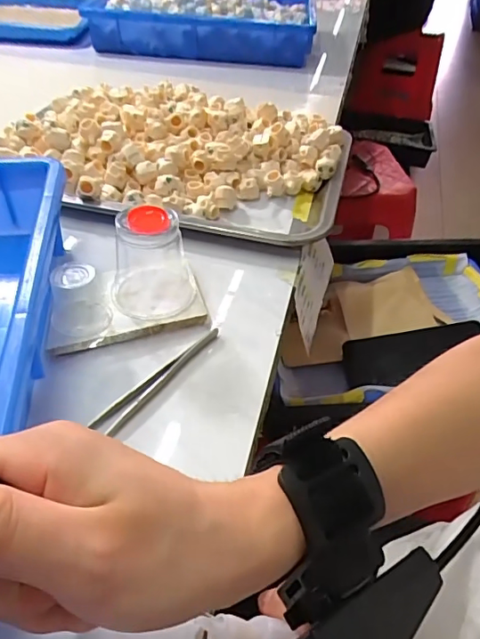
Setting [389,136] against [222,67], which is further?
[389,136]

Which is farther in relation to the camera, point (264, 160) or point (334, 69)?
point (334, 69)

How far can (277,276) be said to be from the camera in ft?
1.30

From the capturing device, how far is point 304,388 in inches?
23.15

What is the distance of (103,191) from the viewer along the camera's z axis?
1.451 ft

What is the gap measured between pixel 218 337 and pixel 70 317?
0.10 m

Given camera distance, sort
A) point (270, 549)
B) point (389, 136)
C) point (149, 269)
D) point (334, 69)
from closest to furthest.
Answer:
point (270, 549), point (149, 269), point (334, 69), point (389, 136)

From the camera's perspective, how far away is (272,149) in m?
0.50

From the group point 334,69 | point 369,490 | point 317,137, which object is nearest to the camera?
point 369,490

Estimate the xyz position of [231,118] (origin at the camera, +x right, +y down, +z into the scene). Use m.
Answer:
(-0.009, -0.203, 0.507)

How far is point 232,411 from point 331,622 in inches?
5.53

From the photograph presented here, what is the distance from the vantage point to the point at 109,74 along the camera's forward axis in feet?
2.52

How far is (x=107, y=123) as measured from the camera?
473 mm

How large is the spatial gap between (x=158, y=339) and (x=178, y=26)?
24.61 inches

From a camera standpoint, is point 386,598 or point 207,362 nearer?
point 386,598

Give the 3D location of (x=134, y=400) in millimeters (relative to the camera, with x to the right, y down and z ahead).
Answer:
(-62, 47, 290)

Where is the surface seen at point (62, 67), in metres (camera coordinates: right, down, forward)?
(-0.273, -0.388, 0.770)

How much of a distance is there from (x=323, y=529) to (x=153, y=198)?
33.4cm

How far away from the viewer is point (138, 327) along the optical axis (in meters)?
0.33

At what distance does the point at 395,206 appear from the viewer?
3.701 feet

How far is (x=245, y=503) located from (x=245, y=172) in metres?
0.37

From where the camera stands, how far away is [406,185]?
1.16 meters

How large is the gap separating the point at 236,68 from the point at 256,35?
2.69 inches
